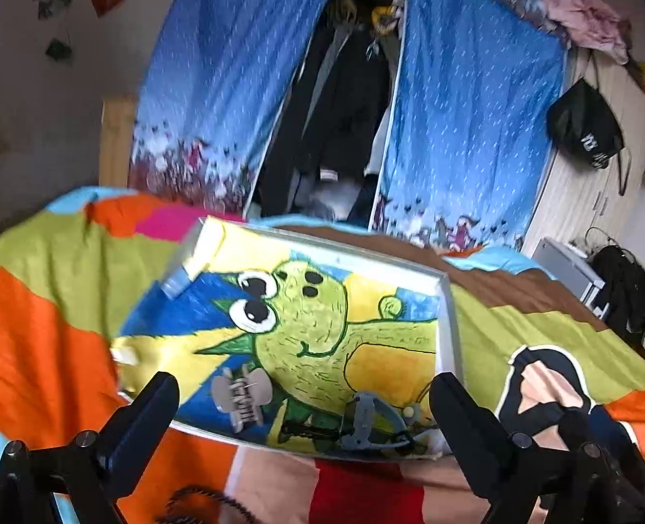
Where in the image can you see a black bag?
[585,123]

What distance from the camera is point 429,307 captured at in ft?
1.279

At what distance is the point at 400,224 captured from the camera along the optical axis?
1077 mm

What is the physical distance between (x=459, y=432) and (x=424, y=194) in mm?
1067

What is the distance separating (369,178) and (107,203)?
37.77 inches

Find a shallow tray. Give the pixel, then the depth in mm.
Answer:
[450,321], 359 mm

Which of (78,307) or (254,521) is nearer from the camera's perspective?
(254,521)

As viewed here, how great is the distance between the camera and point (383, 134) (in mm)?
1101

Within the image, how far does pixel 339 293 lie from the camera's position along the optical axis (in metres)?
0.377

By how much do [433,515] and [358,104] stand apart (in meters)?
1.113

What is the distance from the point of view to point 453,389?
0.088 metres

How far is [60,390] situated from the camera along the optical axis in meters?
0.194

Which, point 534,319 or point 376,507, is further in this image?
point 534,319

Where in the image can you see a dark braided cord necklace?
[202, 521]

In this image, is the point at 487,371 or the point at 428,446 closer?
the point at 428,446

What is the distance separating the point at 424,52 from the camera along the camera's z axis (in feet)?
2.660

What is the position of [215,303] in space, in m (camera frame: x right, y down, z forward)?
(-0.124, 0.047, 0.331)

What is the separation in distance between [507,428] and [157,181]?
4.397 ft

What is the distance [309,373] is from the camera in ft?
0.985

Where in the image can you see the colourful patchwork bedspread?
[31, 311]

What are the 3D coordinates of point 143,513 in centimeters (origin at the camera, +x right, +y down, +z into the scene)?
(-13.9, 19.7, 14.0)
